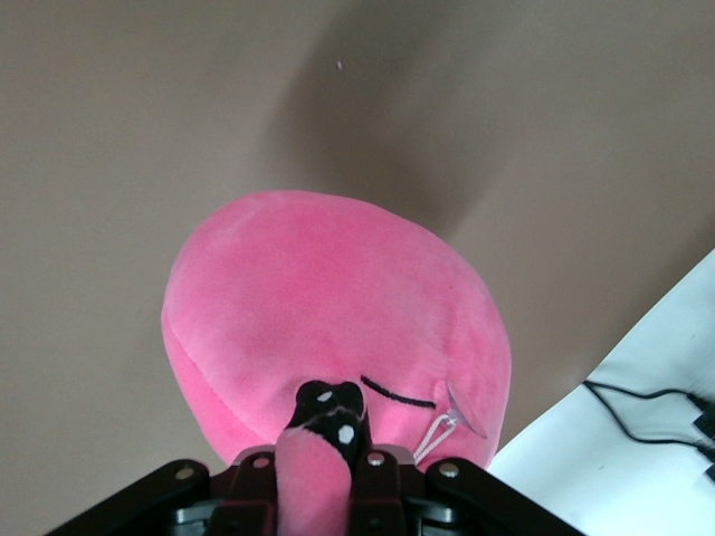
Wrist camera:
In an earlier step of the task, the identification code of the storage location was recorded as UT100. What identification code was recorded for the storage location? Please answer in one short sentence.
The recorded identification code was UT100.
Which would the camera see as farther away: the spot at (277, 329) or the spot at (494, 57)?
the spot at (494, 57)
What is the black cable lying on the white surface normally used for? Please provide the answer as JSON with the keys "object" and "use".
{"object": "black cable", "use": "carrying electrical power or data"}
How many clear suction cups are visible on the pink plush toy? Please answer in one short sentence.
There is one clear suction cup visible.
How much distance separates the camera from the toy at (335, 313), in inches?
7.6 inches
Where along the depth axis is the spot at (259, 264), counting from the camera, in inches?
8.3 inches
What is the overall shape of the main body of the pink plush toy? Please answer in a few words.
Rounded, roughly oval
